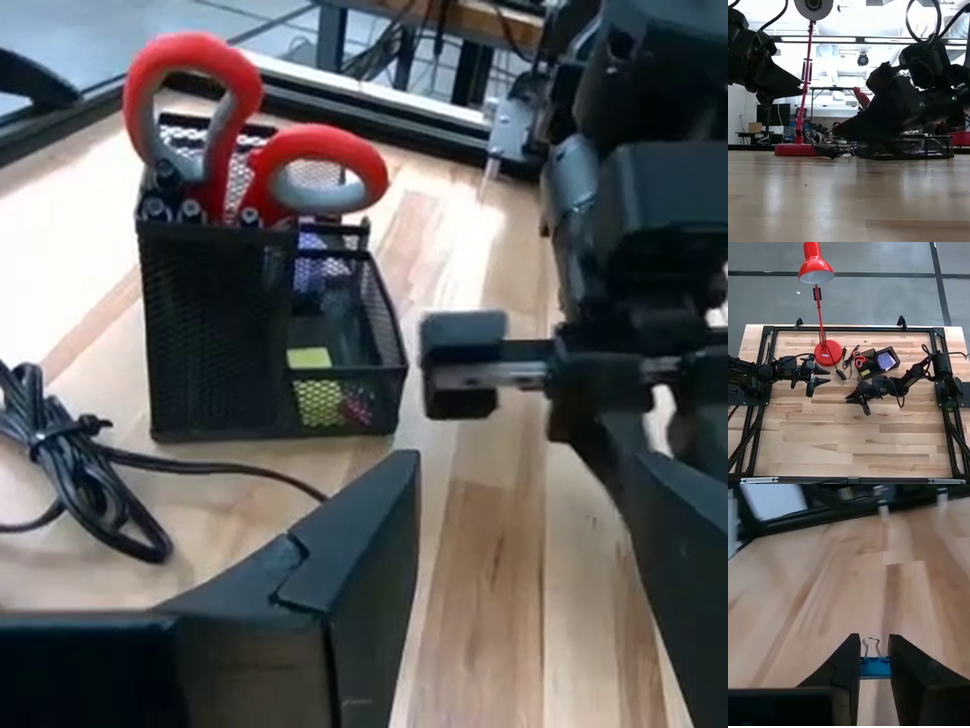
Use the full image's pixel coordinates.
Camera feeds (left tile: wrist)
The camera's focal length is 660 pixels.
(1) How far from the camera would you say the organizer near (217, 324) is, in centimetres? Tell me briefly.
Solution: The distance from the camera to the organizer near (217, 324) is 25.4 centimetres.
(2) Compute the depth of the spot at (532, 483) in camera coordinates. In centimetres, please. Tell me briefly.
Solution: Seen from the camera, the spot at (532, 483) lies at a depth of 28.9 centimetres.
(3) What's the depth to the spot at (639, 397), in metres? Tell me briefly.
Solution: Measured from the camera, the spot at (639, 397) is 0.236 metres away.
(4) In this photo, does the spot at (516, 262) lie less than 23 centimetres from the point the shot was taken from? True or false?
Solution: false
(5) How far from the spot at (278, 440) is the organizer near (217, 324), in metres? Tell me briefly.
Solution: As the crow flies, the organizer near (217, 324) to the spot at (278, 440) is 0.064 metres.
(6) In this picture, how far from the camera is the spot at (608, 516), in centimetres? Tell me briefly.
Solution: The spot at (608, 516) has a depth from the camera of 27.8 centimetres.
